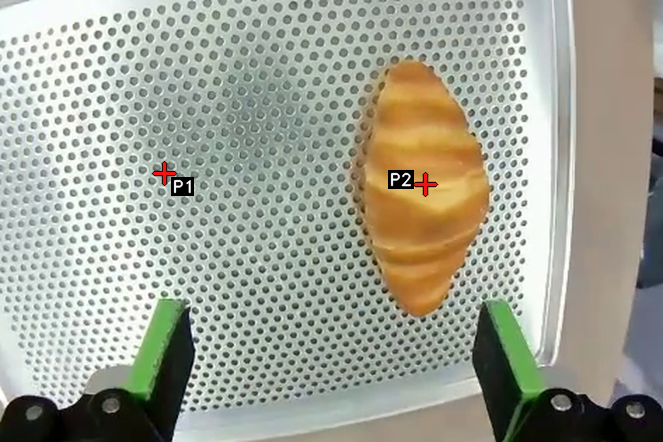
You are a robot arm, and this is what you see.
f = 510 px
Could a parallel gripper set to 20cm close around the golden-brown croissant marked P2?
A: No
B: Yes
B: Yes
